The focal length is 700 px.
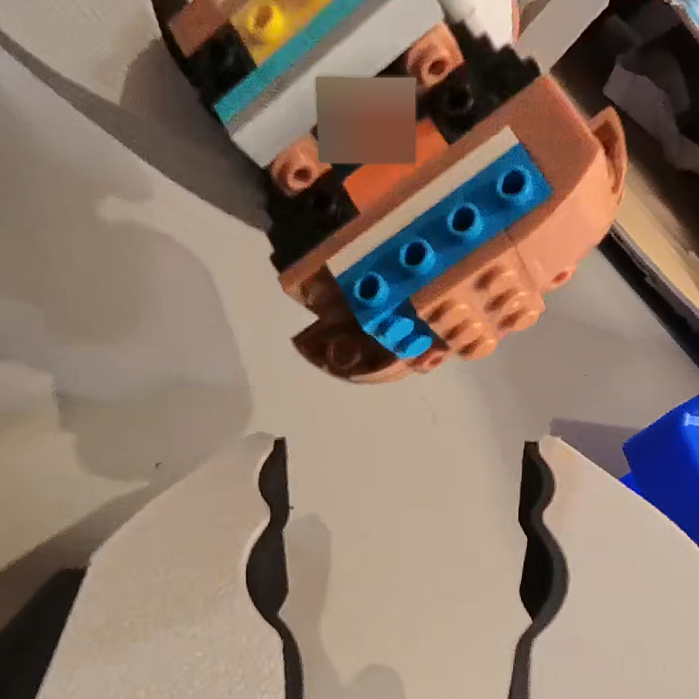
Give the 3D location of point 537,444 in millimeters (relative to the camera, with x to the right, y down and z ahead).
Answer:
(33, 17, 119)

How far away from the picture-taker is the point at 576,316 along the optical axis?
1.120 ft

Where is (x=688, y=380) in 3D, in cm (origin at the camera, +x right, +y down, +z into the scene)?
(19.3, 2.0, 38.8)

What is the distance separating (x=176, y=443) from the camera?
0.172 m

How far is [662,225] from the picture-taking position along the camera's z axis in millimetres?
481

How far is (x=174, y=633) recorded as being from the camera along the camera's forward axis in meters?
0.079

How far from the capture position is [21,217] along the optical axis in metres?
0.185

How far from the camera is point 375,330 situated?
10.7 cm

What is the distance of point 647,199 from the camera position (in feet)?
1.612

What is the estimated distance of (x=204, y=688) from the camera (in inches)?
2.81

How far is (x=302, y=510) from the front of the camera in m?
0.182

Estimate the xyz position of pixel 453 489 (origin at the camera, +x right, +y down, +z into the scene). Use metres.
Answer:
(0.034, 0.047, 0.221)
